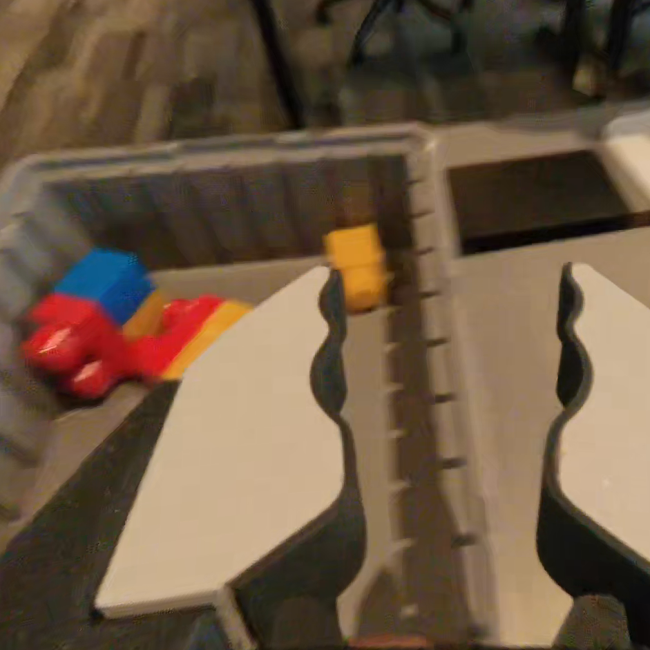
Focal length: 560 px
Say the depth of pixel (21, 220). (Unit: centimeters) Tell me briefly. The z-distance from the camera to pixel (21, 220) is 39.3 cm.
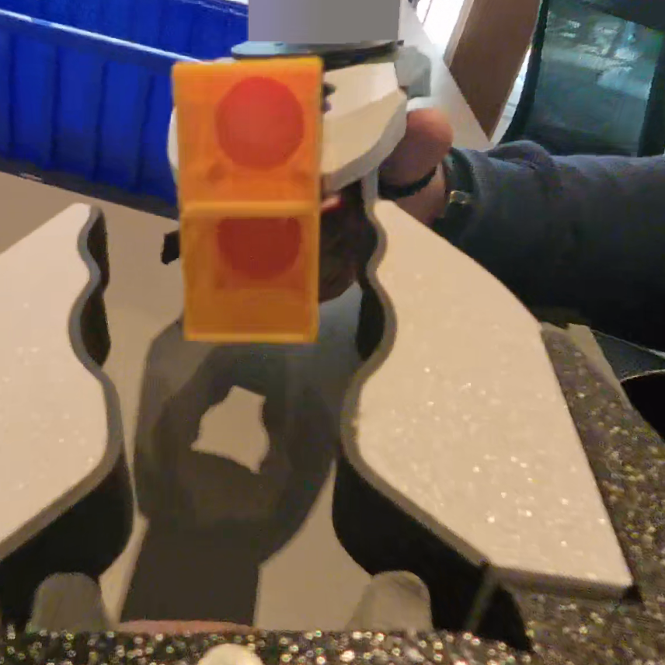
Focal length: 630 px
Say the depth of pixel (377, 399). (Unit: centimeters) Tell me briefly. The z-distance from the camera to pixel (377, 399) is 8.2 cm.
